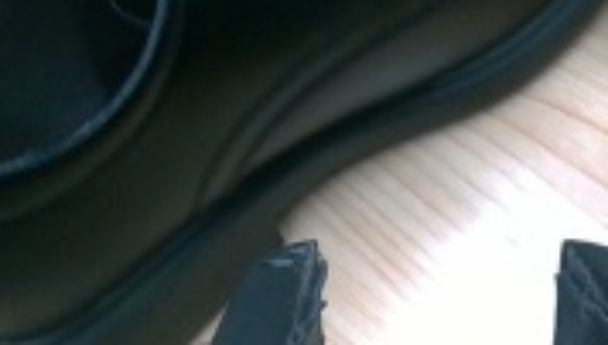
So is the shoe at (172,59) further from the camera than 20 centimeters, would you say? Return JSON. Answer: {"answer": false}
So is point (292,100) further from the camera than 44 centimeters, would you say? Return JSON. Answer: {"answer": false}
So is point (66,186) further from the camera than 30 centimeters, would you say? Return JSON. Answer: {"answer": false}
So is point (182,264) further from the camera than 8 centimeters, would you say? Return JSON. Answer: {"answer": true}
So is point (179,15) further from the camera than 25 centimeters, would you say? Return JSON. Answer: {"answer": false}
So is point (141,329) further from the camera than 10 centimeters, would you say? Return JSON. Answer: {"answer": true}
